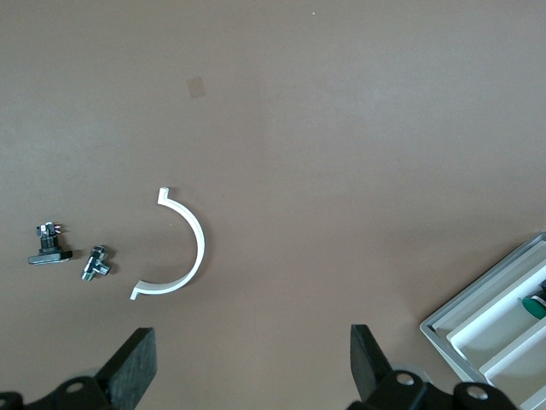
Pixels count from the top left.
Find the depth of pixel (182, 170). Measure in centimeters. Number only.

53.4

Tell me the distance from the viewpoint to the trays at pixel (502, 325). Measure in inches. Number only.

20.0

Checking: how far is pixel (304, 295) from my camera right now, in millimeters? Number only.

579

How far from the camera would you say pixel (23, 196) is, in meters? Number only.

0.526

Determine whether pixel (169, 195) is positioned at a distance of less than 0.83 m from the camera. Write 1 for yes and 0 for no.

1

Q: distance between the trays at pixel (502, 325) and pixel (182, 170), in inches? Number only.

21.9

